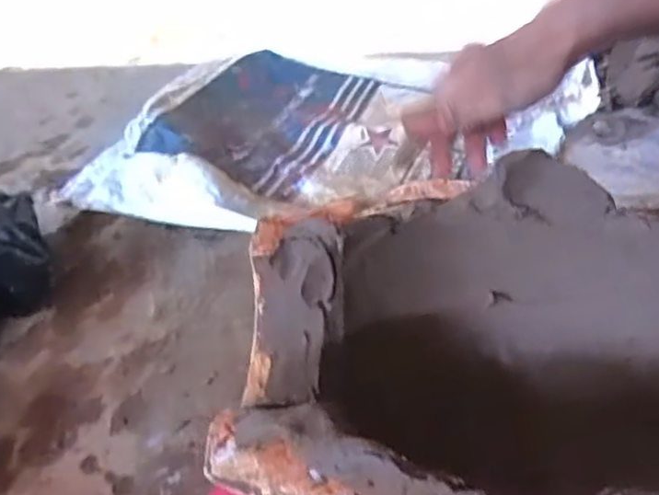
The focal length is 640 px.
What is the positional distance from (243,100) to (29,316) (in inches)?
15.10

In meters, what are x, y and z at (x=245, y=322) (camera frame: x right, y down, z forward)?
(-0.073, 0.068, 0.614)

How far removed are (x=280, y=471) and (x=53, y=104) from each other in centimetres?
79.6

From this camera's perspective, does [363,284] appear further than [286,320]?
Yes

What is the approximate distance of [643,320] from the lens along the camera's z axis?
0.475 metres

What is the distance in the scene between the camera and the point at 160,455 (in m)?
0.522

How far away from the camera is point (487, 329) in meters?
0.513

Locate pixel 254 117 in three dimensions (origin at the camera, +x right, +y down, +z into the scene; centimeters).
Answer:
(-9.2, -17.0, 85.9)

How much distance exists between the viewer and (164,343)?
0.609m

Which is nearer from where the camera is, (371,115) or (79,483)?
(79,483)

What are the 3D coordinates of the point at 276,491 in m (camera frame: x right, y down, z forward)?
(-0.023, 0.118, 0.324)

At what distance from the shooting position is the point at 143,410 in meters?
0.556

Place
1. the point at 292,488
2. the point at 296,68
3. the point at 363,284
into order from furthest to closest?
the point at 296,68 > the point at 363,284 > the point at 292,488

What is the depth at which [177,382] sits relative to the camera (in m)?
0.572

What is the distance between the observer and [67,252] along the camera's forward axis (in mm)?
717

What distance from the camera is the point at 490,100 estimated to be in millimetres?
416

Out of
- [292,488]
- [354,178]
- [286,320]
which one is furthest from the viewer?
[354,178]

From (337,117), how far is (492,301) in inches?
17.47

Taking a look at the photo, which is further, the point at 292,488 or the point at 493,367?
the point at 493,367

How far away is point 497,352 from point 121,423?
306 millimetres

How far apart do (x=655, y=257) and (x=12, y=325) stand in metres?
0.564

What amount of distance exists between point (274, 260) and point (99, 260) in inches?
12.50

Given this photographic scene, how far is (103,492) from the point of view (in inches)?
19.86
